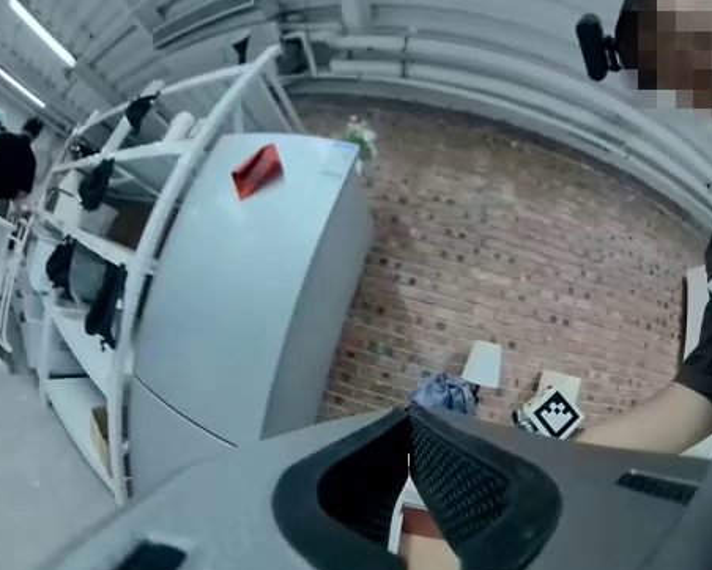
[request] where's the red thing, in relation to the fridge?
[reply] on the fridge door
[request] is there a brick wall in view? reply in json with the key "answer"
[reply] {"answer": "yes"}
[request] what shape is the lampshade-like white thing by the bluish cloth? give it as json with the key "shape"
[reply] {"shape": "trapezoid"}
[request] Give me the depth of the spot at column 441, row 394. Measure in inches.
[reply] 12.2 inches
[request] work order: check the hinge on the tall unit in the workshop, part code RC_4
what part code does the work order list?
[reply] the part code listed is RC_4.
